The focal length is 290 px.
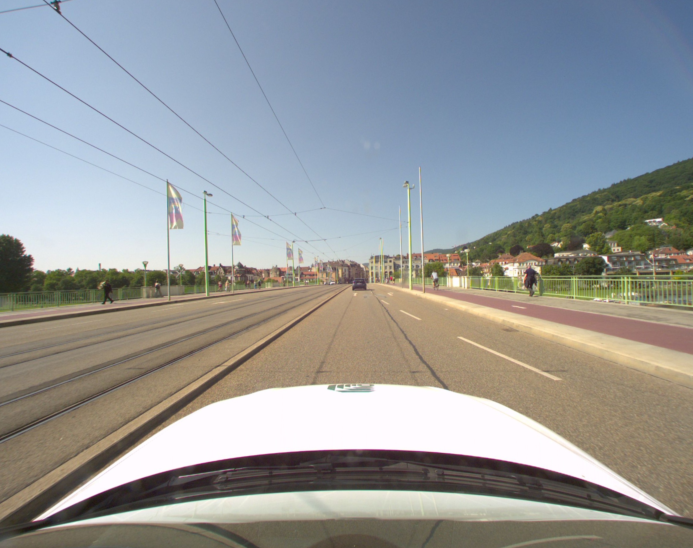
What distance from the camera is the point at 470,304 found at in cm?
1289

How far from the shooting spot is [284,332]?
8092 millimetres

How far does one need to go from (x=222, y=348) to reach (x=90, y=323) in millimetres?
9907

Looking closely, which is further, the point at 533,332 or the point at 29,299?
the point at 29,299

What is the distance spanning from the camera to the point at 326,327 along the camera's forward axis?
28.8 feet

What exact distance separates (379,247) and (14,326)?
65.6 meters

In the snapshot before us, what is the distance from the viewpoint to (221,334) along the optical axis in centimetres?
770

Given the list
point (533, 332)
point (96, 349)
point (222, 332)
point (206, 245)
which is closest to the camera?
point (96, 349)

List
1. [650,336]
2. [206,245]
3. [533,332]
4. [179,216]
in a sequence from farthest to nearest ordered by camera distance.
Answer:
[206,245], [179,216], [533,332], [650,336]

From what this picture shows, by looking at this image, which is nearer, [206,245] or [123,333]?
[123,333]

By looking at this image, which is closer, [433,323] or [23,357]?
[23,357]

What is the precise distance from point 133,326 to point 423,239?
62.5 ft

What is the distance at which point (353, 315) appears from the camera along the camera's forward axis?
11.5 meters

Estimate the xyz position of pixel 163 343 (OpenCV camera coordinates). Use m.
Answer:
(-4.30, 1.62, 6.74)

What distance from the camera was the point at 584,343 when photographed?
18.4 feet

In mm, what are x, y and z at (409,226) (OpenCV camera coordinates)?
(6258, -4739, 28697)

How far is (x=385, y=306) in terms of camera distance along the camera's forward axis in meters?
14.9

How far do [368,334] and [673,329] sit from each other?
668cm

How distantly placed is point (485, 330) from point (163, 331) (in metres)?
9.34

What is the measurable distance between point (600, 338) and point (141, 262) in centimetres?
3249

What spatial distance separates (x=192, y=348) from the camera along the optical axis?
6116 millimetres

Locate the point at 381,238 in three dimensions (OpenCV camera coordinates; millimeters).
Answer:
(8216, -8117, 67195)

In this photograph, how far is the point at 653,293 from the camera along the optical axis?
9386 millimetres
